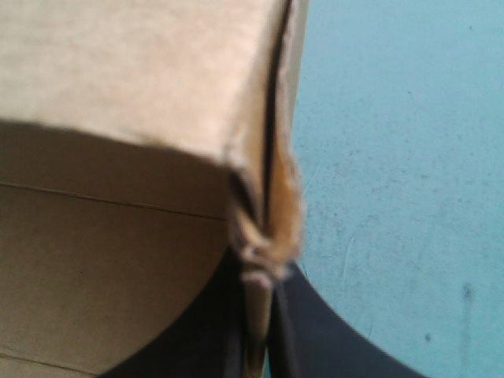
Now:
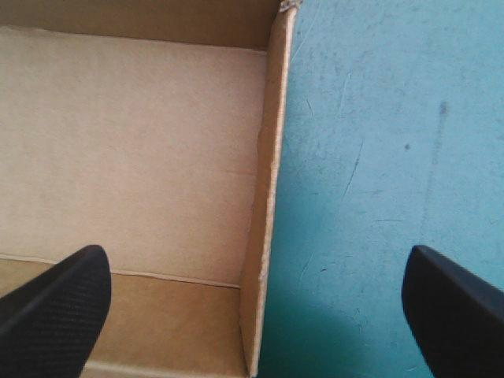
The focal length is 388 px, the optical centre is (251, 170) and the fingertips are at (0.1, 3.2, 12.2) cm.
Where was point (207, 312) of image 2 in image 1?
out of view
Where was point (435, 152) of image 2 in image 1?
[464, 348]
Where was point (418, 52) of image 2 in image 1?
[431, 222]
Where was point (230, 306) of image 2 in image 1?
out of view
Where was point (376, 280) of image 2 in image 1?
out of view
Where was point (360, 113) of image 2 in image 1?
[367, 286]
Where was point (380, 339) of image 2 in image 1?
out of view
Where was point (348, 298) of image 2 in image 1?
out of view
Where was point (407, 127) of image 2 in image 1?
[425, 311]
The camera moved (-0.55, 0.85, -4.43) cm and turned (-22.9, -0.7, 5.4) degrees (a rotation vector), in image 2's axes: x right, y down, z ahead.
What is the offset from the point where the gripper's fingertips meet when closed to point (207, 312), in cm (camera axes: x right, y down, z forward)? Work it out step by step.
Same point in image 1: out of view, so can't triangulate
Depth by eye ≈ 24.4 cm
Right of the camera = (x − centre x) × depth / focal length = (207 − 251) × 24.4 / 388 = -2.8 cm
Down from the camera = (y − centre y) × depth / focal length = (312 − 170) × 24.4 / 388 = 8.9 cm
From the fingertips = (right, down, depth) − fingertips = (-2.8, 8.9, 24.4) − (0.1, 3.2, 12.2) = (-2.9, 5.7, 12.2) cm
Between the fingers? no
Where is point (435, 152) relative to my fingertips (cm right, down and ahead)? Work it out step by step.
Same point in image 1: (464, 348)
Lens distortion: small
Corrected for the turn = (464, 348) rotated by (22.9, 0.7, -5.4) degrees = (460, 164)
Parallax in x = 460 − 435 = 25 px
Pixels from centre = 460 − 251 = 209 px
Depth = (focal length × move right − pixels from centre × move ahead) / parallax = (388 × (-0.55) − 209 × (-4.43)) / 25 = (-213.4 − (-925.87)) / 25 = 712.47 / 25 = 28.5 cm
Right of the camera = (x − centre x) × depth / focal length = (435 − 251) × 28.5 / 388 = 13.5 cm
Down from the camera = (y − centre y) × depth / focal length = (152 − 170) × 28.5 / 388 = -1.3 cm
From the fingertips = (right, down, depth) − fingertips = (13.5, -1.3, 28.5) − (0.1, 3.2, 12.2) = (13.4, -4.5, 16.3) cm
Between the fingers? no
